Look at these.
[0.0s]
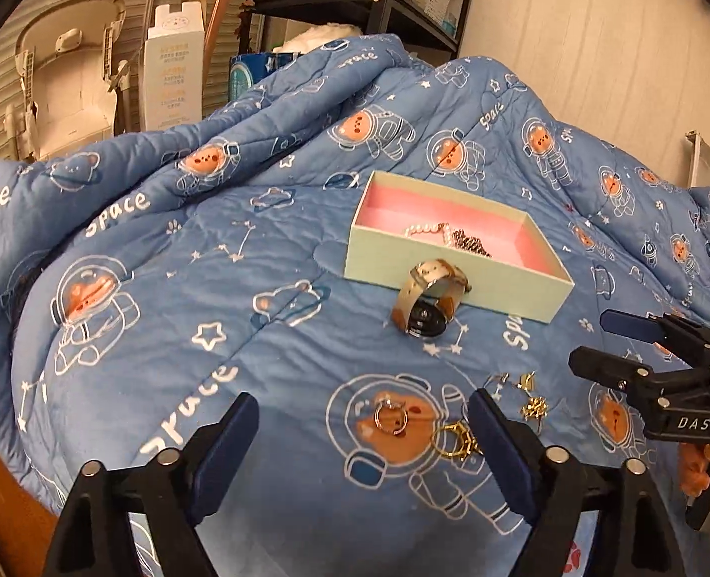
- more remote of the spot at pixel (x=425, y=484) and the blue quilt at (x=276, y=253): the blue quilt at (x=276, y=253)
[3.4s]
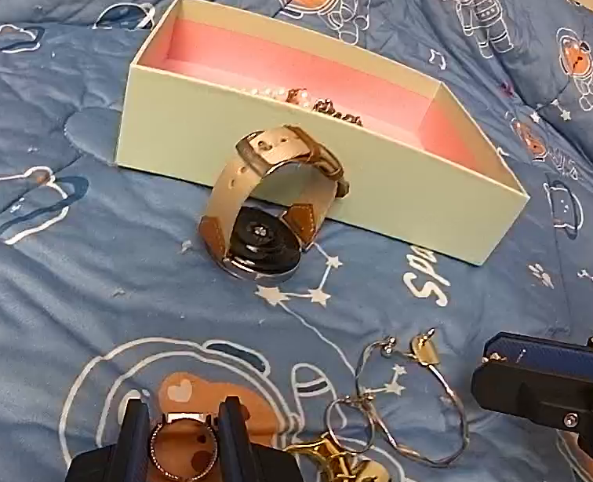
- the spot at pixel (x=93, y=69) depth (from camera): 0.266 m
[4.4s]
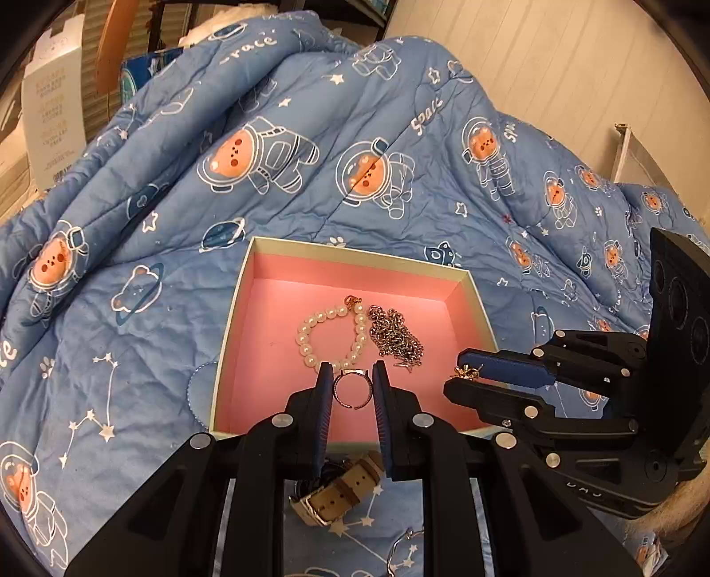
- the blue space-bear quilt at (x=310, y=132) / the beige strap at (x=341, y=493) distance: 0.275 m
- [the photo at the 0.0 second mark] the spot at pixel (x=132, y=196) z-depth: 0.236 m
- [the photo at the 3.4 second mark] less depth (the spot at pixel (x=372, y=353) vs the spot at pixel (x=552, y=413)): the spot at pixel (x=552, y=413)
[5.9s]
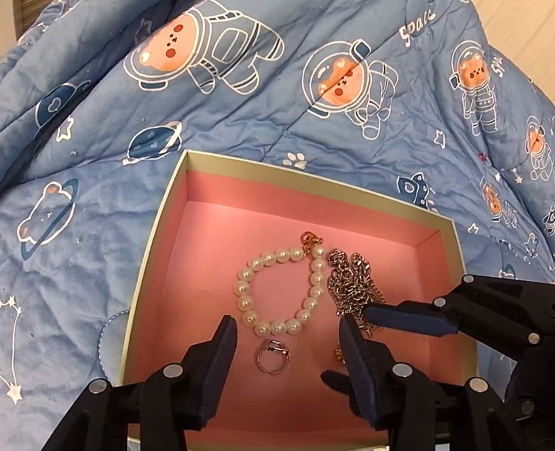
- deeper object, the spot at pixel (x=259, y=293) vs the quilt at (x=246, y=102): the quilt at (x=246, y=102)
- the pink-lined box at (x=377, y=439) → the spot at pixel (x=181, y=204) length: 0.177 m
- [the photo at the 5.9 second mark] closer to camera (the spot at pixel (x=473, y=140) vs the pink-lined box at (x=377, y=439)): the pink-lined box at (x=377, y=439)
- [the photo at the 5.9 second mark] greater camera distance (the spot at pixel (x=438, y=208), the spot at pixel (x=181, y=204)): the spot at pixel (x=438, y=208)
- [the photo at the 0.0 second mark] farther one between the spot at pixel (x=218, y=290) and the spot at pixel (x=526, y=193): the spot at pixel (x=526, y=193)
